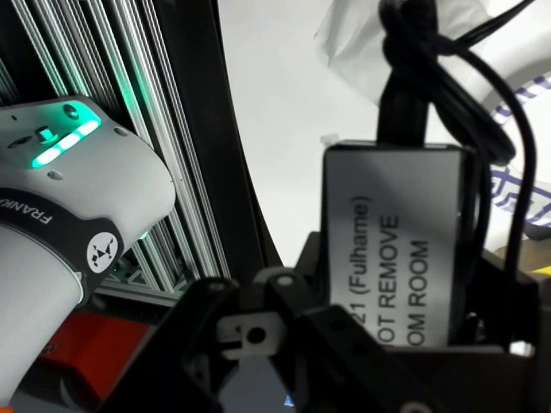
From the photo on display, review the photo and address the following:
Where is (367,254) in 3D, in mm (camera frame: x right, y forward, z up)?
(30, 134, -16)

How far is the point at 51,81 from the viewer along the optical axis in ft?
1.368

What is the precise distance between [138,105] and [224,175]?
117 millimetres

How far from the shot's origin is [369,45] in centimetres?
32.9

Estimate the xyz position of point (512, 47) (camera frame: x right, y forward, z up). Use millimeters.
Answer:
(180, 307, 121)

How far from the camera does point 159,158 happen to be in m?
0.437

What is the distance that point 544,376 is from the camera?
73 millimetres

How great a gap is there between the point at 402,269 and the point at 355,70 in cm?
25.4

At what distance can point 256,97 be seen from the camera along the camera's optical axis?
0.399 m

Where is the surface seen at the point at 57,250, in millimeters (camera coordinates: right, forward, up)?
(-172, 350, -35)

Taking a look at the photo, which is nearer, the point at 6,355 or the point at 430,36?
the point at 430,36

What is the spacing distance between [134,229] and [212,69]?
17.1cm

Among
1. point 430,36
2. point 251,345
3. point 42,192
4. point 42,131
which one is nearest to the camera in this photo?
point 251,345

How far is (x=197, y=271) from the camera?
55.7 cm

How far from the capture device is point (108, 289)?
0.644 metres

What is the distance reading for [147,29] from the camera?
0.368m

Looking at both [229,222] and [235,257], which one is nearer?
[229,222]

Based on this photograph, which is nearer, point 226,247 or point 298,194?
point 298,194

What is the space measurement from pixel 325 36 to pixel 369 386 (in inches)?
12.65

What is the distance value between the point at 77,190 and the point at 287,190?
202 millimetres

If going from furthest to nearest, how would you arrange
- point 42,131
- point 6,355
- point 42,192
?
point 42,131
point 42,192
point 6,355

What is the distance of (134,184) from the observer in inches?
16.38

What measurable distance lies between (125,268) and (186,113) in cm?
28.1
